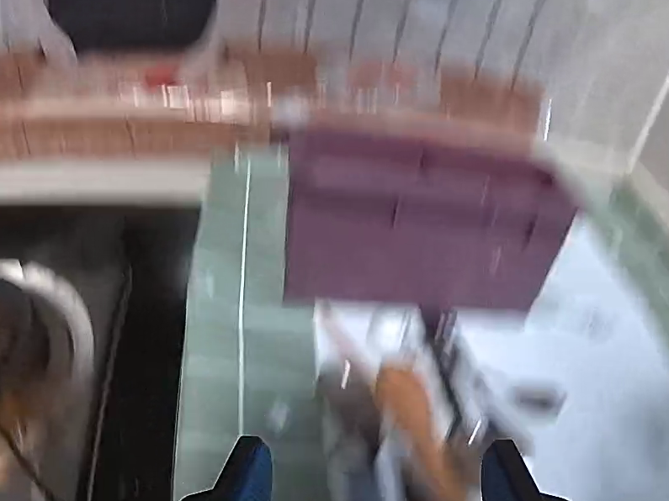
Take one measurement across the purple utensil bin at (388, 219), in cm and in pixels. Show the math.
True span ≈ 11.6 cm
Edges: (425, 305), (434, 144)
Span in pixels = √((434 − 425)² + (305 − 144)²) = 161 px
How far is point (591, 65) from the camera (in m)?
0.451
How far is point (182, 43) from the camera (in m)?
0.383
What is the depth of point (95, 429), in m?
0.246
